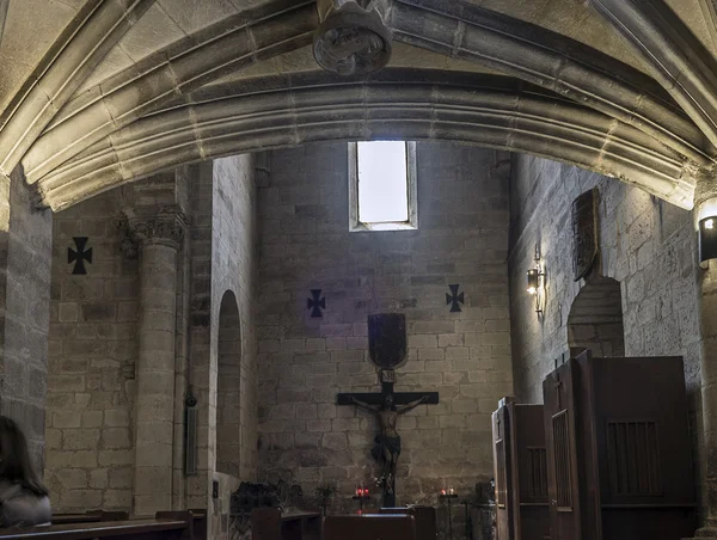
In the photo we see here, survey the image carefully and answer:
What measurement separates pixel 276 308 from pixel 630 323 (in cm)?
755

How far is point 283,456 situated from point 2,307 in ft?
29.1

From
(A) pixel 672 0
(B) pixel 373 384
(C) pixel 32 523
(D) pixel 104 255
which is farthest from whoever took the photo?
(B) pixel 373 384

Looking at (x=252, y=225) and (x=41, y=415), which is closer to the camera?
(x=41, y=415)

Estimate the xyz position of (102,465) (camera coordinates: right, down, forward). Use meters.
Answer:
(-2.59, 1.98, 10.52)

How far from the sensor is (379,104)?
7.41 metres

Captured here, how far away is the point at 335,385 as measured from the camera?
48.4 ft

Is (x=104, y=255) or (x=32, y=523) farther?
(x=104, y=255)

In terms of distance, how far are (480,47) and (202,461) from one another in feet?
19.3

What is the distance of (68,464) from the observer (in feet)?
34.6

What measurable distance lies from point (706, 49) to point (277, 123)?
3.03 metres

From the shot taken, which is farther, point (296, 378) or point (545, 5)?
point (296, 378)

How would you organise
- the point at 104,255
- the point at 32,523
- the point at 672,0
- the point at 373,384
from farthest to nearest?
the point at 373,384, the point at 104,255, the point at 672,0, the point at 32,523

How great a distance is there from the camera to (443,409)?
48.0 ft

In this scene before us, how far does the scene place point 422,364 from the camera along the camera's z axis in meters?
14.8

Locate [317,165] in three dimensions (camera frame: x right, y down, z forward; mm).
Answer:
(-614, -1557, 15492)

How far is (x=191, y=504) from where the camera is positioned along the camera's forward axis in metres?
10.7

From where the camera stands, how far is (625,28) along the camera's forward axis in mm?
5613

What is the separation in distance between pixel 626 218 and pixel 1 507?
5645 mm

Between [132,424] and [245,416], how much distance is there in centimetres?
309

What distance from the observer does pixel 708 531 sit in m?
5.68

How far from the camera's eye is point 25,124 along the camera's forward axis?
6.04 metres

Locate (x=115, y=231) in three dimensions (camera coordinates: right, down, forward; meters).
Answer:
(-2.56, -0.41, 10.94)
